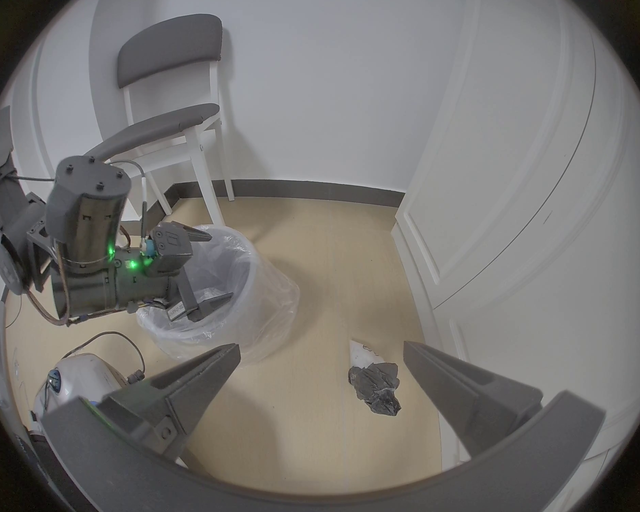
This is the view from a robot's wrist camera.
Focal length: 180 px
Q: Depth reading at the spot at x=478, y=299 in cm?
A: 27.8 centimetres
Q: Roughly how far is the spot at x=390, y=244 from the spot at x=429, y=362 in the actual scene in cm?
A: 68.4 centimetres
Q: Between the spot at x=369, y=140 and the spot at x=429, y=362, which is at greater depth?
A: the spot at x=369, y=140
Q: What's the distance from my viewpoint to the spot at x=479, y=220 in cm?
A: 28.5 centimetres
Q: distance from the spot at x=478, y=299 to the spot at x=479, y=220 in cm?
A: 16.2 centimetres
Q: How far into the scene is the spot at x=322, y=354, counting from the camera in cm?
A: 41.2 centimetres
